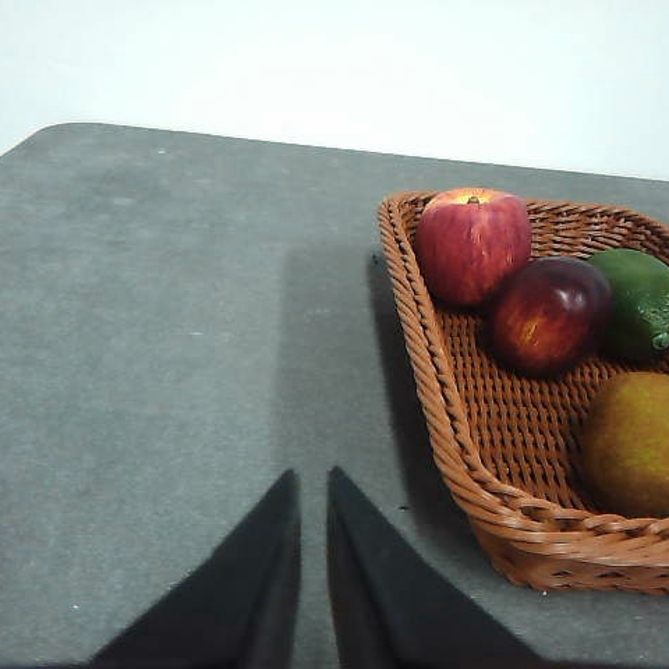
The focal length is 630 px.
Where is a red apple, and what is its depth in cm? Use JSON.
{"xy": [471, 244], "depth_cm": 36.5}
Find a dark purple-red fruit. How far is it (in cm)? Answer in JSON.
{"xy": [551, 314], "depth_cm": 31.9}
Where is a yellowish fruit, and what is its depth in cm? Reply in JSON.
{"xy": [659, 446], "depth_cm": 24.5}
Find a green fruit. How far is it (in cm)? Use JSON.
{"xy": [641, 298], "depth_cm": 34.2}
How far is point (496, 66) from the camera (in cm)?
66.1
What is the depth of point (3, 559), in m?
0.23
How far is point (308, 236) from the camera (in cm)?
50.3
